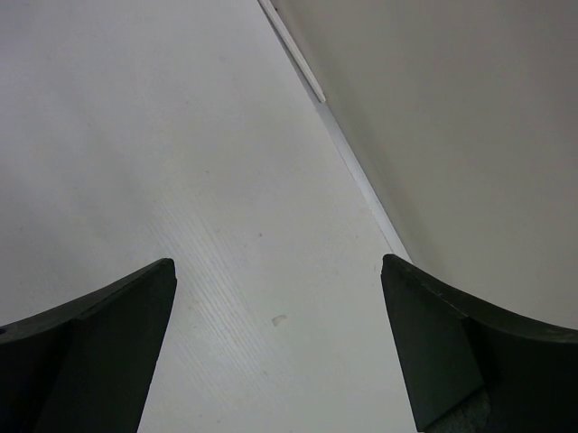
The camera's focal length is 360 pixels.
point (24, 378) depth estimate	6.5 cm
